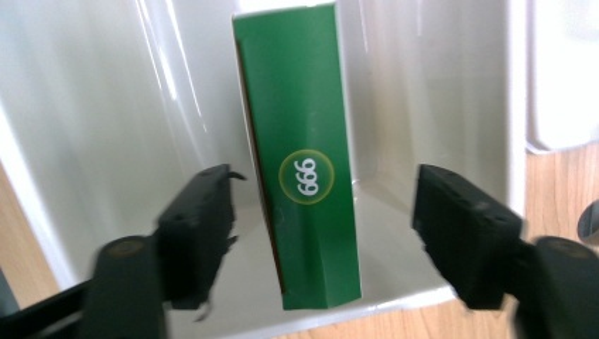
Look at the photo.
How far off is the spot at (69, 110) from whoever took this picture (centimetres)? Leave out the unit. 13.4
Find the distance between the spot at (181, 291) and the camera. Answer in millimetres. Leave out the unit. 73
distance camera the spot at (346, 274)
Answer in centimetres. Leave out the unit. 11.0
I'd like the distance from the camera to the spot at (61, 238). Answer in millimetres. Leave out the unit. 108
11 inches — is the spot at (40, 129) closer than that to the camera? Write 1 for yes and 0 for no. 1
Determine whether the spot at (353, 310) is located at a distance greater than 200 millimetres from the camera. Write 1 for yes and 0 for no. 0
